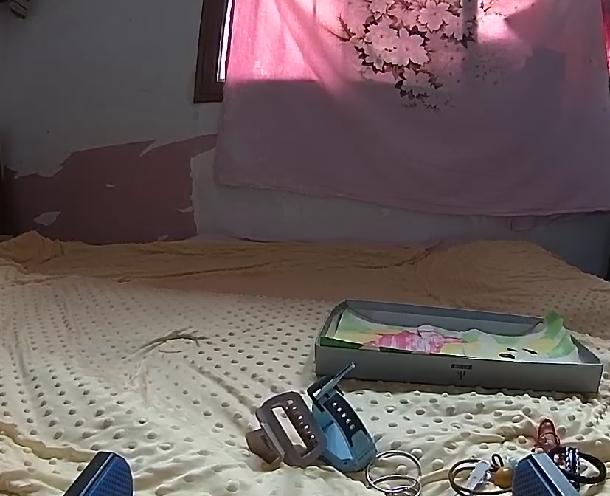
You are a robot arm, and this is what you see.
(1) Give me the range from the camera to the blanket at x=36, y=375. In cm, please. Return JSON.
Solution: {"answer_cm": 43.1}
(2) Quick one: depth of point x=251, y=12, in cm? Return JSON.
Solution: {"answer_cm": 142.6}
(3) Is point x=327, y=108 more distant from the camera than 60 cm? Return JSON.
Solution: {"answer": true}
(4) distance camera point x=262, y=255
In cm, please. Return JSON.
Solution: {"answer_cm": 135.7}
